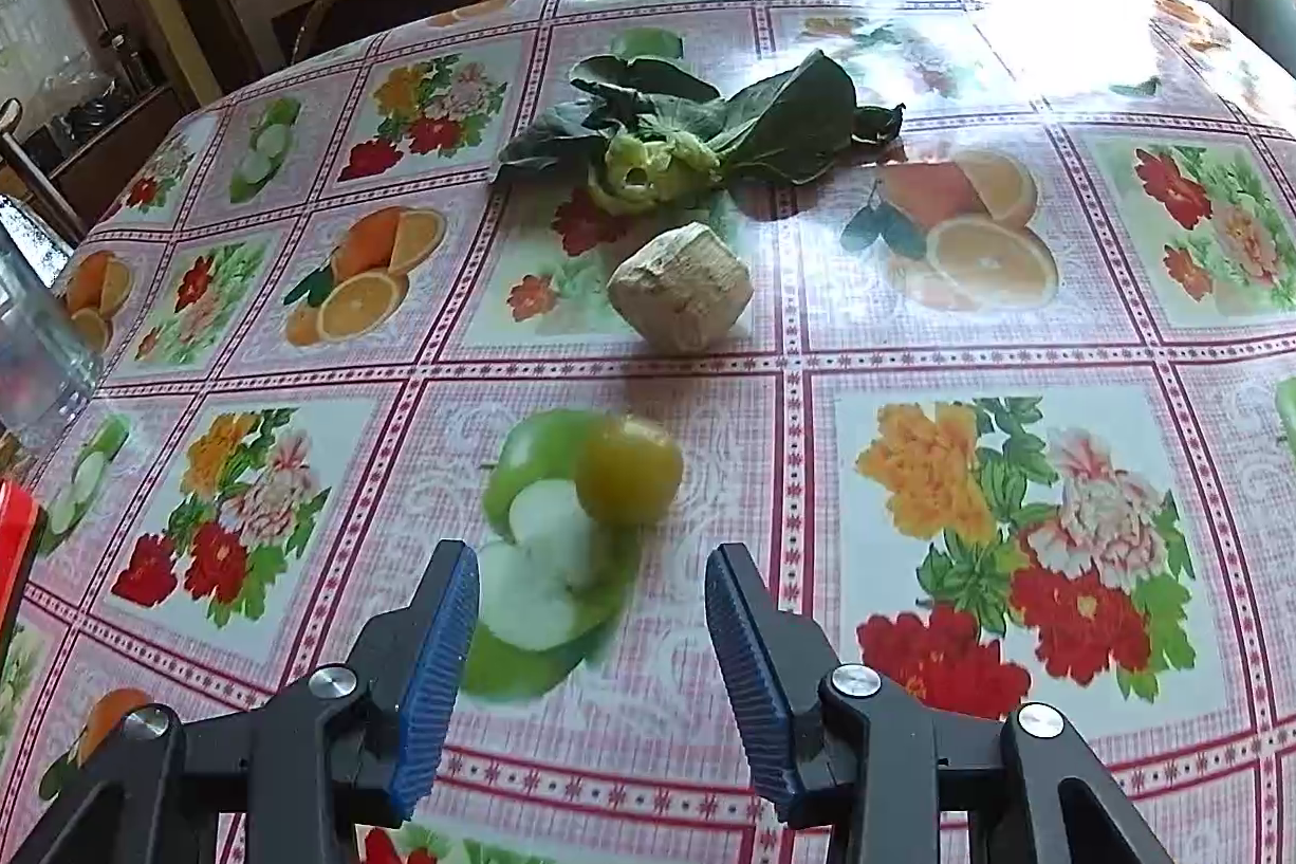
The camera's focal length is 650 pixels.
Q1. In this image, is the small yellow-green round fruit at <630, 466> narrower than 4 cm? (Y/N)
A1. Y

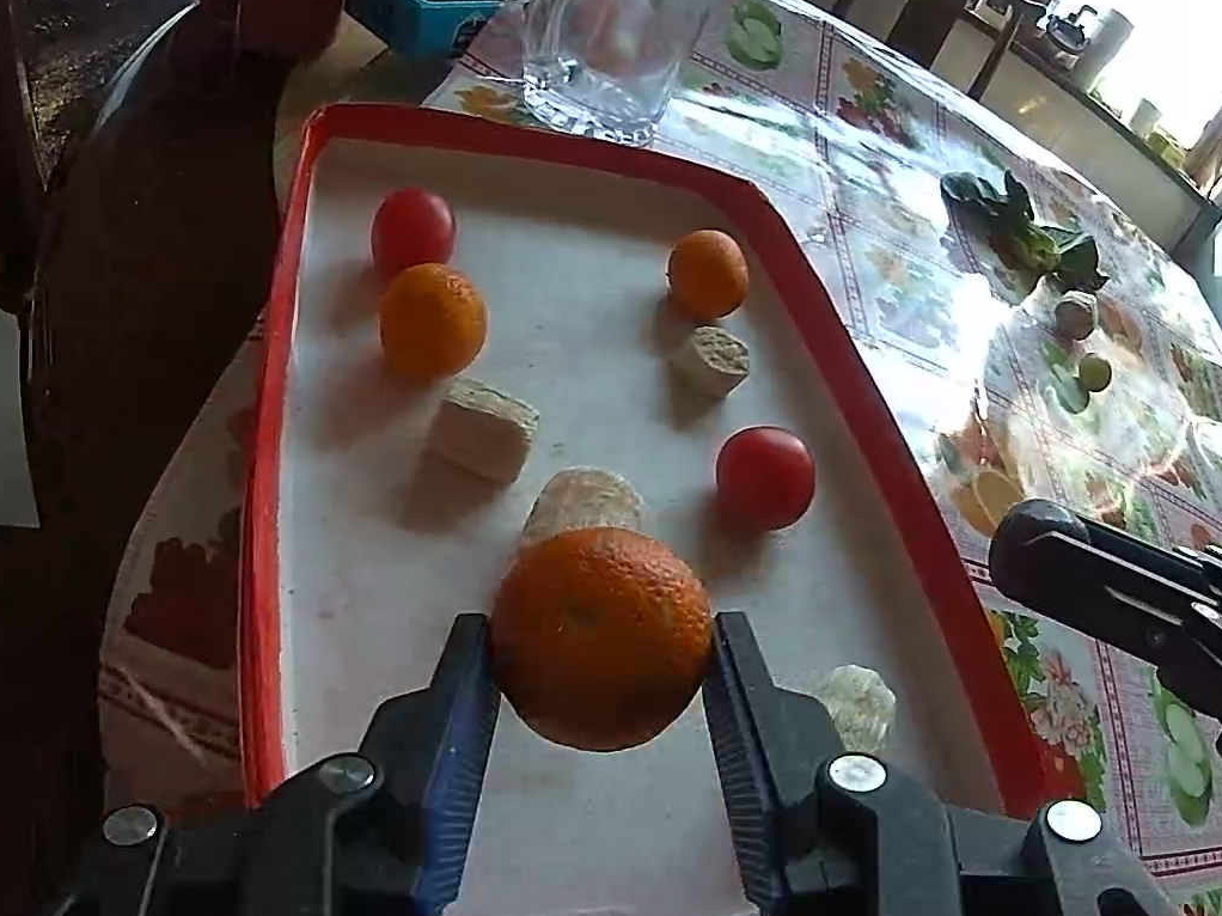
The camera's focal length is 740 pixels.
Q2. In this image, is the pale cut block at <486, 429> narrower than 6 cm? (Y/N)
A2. Y

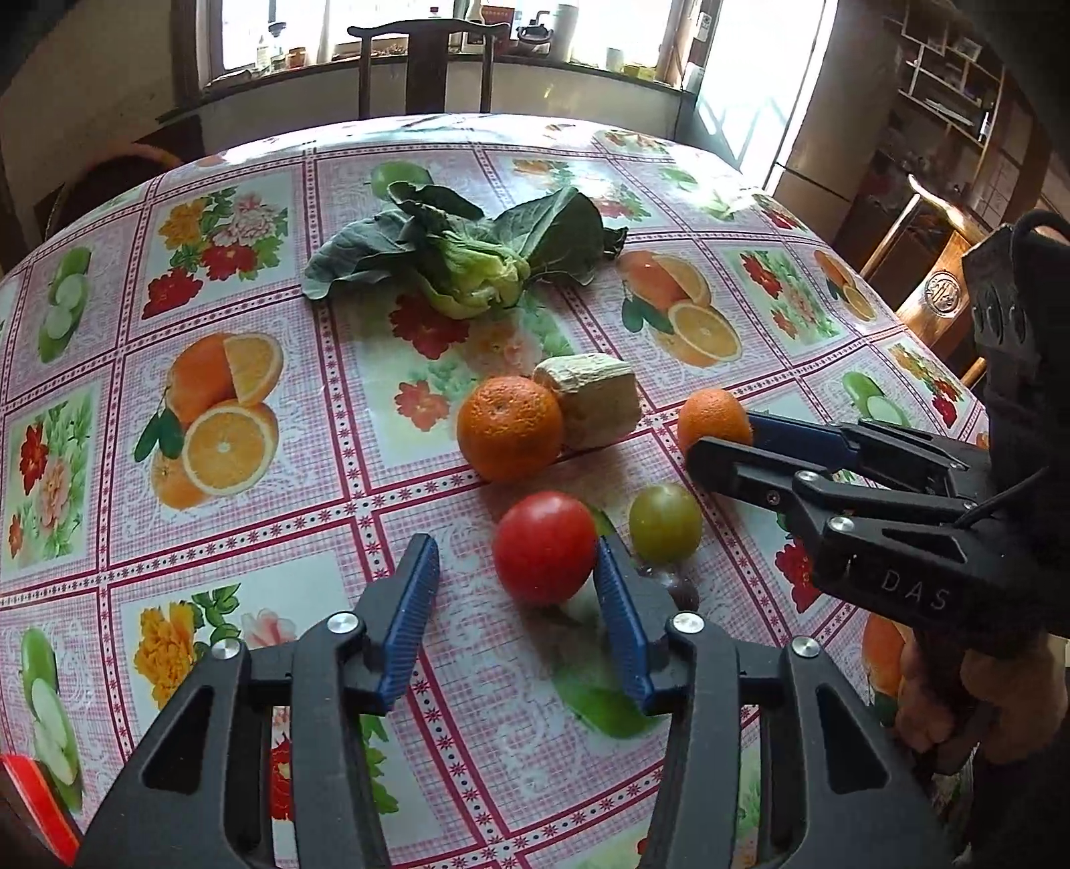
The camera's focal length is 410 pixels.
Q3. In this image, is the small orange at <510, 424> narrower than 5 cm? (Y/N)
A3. Y

